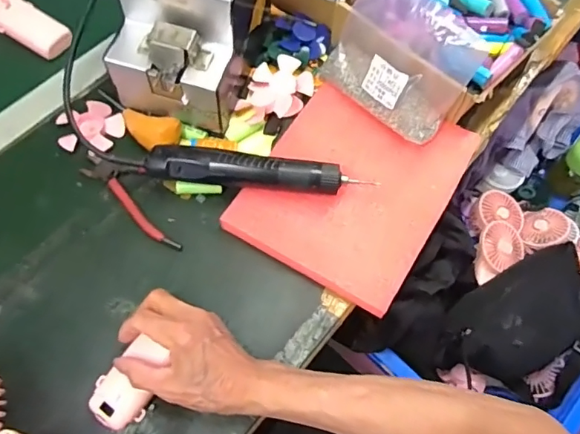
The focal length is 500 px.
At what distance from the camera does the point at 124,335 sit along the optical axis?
441mm

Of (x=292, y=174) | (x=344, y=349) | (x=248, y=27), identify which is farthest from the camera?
(x=344, y=349)

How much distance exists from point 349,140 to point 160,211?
0.744 feet

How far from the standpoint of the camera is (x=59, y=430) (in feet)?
1.391

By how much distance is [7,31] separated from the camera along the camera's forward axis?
0.621 m

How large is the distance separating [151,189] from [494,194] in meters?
0.571

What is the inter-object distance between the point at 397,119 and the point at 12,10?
48.0 centimetres

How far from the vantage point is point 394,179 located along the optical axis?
1.809 feet

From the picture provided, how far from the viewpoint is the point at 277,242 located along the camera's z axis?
0.528 metres

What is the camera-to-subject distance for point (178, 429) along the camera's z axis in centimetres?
43.5

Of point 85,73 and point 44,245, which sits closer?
point 44,245

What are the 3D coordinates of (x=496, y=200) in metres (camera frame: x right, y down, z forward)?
(0.349, -0.026, 0.830)

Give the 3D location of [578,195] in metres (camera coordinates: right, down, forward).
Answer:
(0.514, -0.036, 0.870)

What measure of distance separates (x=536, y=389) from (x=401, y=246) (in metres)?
0.374

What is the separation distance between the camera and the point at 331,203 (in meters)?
0.543

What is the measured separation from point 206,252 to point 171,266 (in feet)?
0.122

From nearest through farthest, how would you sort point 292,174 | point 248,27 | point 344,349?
point 292,174
point 248,27
point 344,349

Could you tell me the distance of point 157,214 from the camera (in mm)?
535

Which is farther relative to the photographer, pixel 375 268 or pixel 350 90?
pixel 350 90

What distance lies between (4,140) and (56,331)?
228 mm

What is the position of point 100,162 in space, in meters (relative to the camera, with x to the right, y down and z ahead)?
(-0.206, -0.057, 0.553)

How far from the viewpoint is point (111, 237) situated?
1.712 feet

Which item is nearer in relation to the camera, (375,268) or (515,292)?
(375,268)
